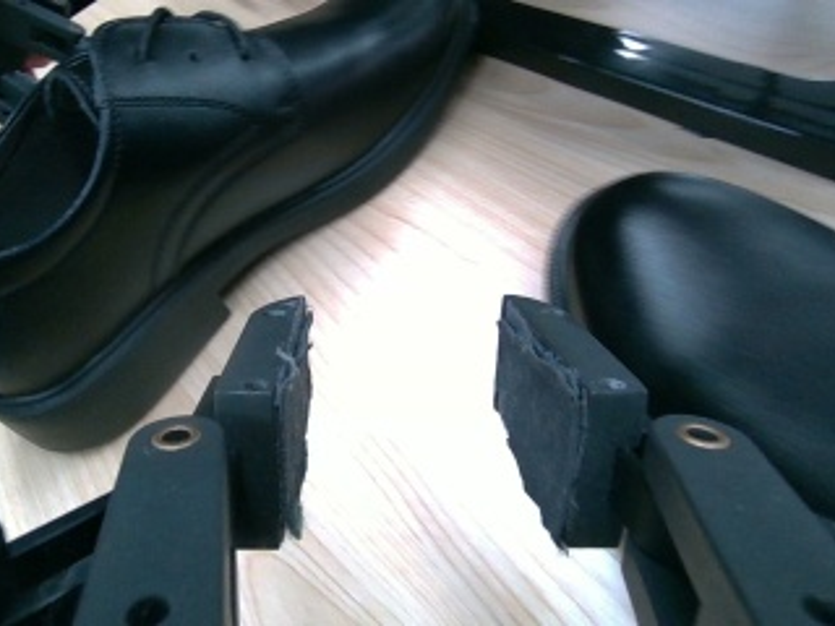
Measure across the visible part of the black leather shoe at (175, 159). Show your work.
Real span ≈ 9.5 cm
Edge pixels: (76, 54), (262, 251)
Apparent span = √((262 - 76)² + (251 - 54)²) = 271 px
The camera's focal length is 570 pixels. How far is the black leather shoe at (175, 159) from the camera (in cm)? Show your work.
Depth = focal length · real span / apparent span = 570 · 9.5 / 271 = 20.0 cm
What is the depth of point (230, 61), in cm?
20.0
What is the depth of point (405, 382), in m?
0.202
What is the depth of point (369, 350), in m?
0.214
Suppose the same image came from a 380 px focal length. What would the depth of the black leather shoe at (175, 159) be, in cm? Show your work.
Depth = focal length · real span / apparent span = 380 · 9.5 / 271 = 13.3 cm
